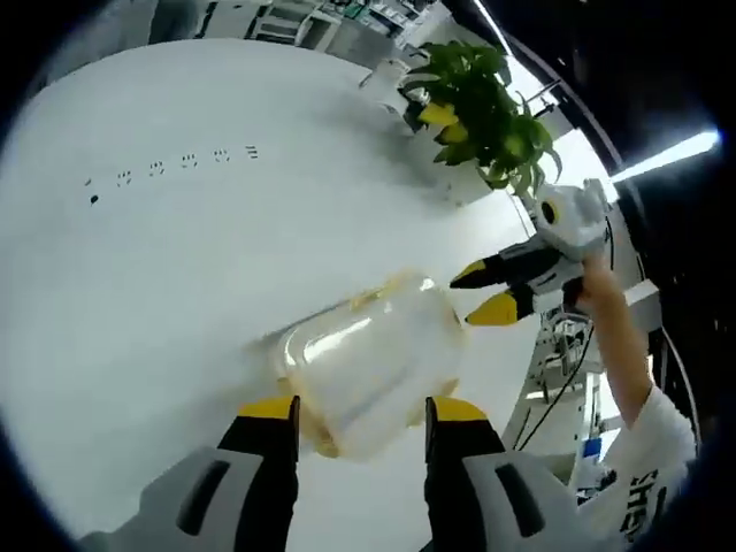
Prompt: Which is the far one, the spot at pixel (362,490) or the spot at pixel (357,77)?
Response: the spot at pixel (357,77)

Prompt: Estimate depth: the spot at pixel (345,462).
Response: 191 mm

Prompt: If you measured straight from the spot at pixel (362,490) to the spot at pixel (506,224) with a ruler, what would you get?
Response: 934 mm

